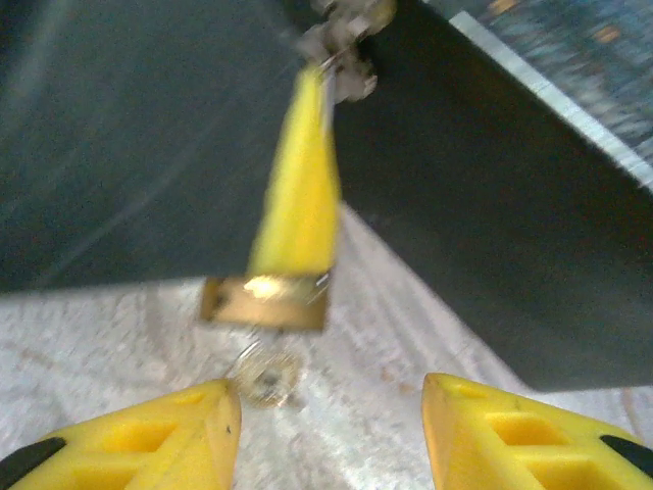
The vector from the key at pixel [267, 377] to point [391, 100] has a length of 73 millimeters.
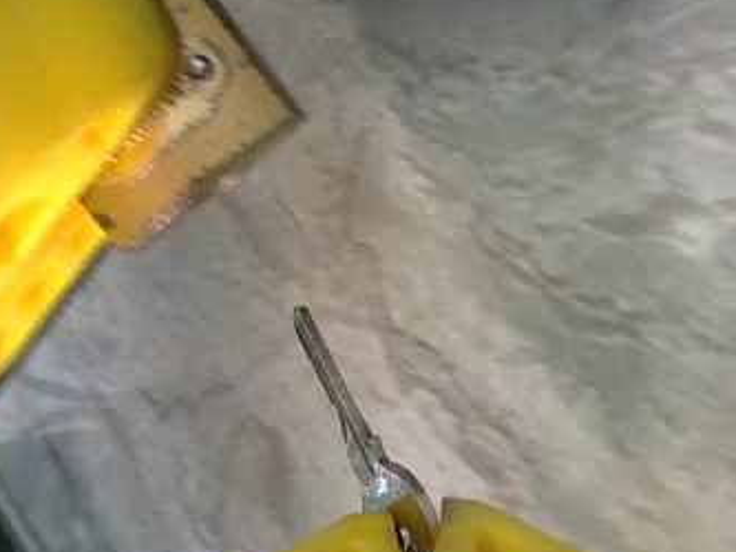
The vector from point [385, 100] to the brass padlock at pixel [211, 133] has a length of 29 millimeters.
